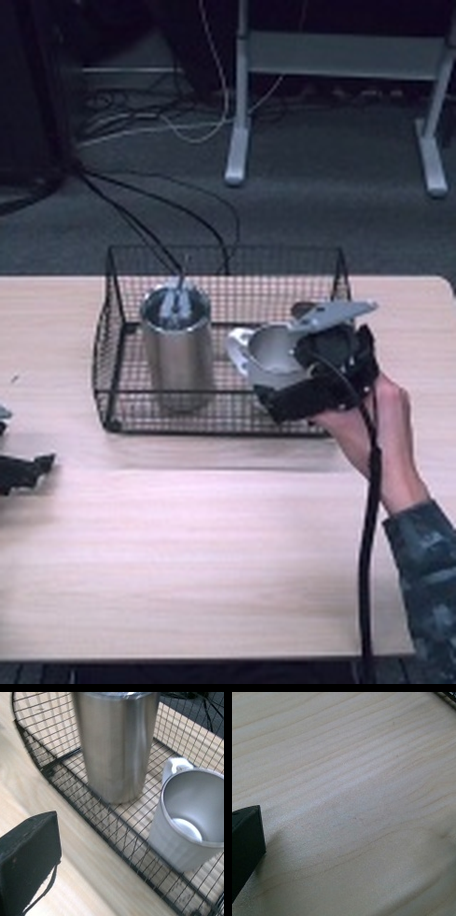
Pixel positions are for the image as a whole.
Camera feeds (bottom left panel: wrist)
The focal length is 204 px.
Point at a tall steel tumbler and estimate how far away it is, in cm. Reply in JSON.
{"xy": [116, 743], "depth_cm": 20.2}
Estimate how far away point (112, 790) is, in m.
0.268
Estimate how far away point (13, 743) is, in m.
0.358
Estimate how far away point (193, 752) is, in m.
0.388
